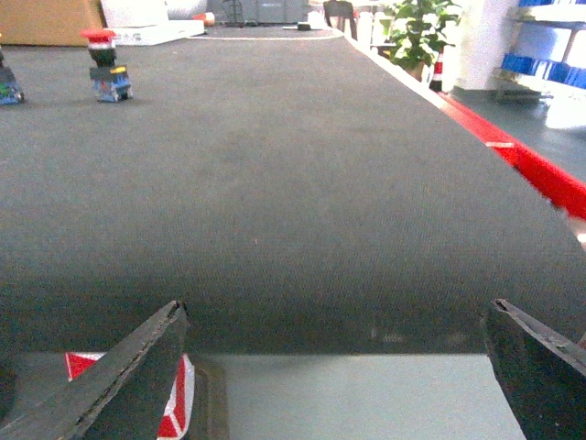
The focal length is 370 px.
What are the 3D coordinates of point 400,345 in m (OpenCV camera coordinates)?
(0.059, 0.069, 0.215)

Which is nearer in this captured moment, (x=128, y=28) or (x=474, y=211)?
(x=474, y=211)

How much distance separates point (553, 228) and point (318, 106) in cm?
31.1

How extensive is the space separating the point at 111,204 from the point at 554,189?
0.329 meters

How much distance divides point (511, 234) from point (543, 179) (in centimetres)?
11.9

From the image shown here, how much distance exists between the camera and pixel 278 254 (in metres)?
0.211

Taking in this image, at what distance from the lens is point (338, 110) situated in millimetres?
443

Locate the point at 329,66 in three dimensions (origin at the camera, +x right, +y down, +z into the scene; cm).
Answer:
(6.1, -32.9, 75.0)

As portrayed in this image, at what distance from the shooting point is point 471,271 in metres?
0.210

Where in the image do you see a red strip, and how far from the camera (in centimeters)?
(531, 164), 32.0 centimeters

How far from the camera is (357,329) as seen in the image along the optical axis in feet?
0.688

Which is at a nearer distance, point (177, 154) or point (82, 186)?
point (82, 186)

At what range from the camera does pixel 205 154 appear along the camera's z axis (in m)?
0.312

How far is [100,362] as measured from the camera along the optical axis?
0.074 metres

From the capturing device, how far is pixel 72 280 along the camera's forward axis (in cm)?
20.2

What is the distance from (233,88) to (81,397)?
547mm

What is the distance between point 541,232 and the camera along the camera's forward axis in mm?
223

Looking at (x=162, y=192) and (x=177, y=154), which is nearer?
(x=162, y=192)
